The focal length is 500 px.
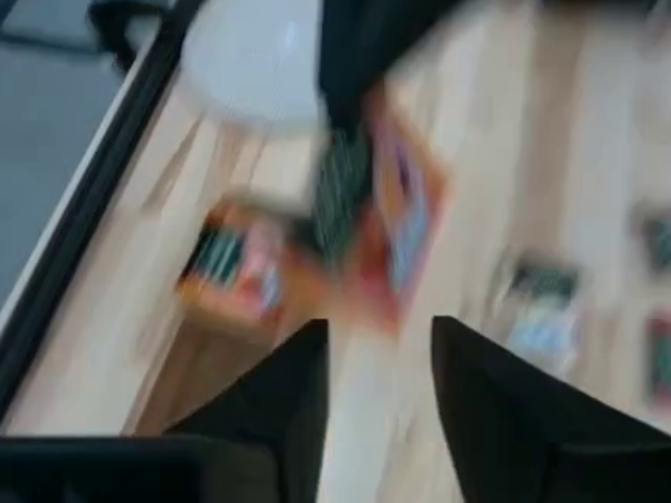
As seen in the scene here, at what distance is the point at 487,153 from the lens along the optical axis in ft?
1.315

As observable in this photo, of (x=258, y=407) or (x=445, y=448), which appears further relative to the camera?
(x=445, y=448)

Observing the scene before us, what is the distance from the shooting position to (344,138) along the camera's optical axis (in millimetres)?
132

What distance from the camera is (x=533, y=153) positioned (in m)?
0.396

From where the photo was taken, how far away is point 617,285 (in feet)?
1.141

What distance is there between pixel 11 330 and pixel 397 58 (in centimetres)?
36.7

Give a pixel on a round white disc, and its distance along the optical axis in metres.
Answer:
(254, 50), 0.460 metres

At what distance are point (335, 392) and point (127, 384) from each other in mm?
150

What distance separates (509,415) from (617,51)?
46.2 cm

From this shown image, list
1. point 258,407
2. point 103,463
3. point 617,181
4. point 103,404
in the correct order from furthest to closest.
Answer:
point 617,181 → point 103,404 → point 258,407 → point 103,463

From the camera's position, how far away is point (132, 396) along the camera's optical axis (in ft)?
1.163

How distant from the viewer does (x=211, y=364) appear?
349 mm

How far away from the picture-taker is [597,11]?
445 millimetres

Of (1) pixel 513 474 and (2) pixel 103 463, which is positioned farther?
(1) pixel 513 474

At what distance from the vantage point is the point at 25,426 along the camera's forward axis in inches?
13.93

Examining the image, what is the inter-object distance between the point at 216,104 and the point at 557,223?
30.0 centimetres

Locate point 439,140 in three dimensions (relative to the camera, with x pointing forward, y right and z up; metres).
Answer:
(0.411, 0.085, 0.091)

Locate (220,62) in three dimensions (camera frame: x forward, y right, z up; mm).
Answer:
(458, -104, 172)
